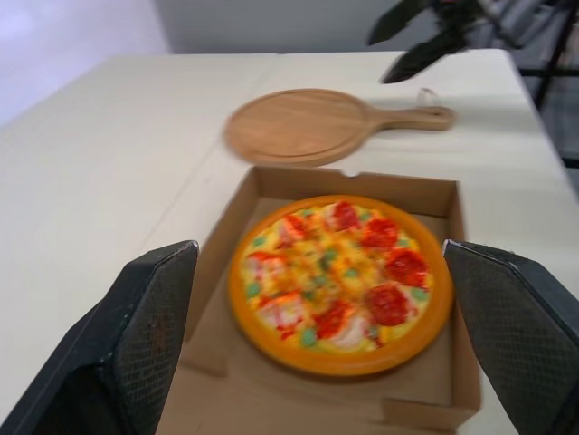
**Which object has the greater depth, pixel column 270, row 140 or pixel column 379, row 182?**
I'd go with pixel column 270, row 140.

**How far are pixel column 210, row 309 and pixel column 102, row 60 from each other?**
Estimated: 72.5cm.

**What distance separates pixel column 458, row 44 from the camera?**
Depth: 34.4cm.

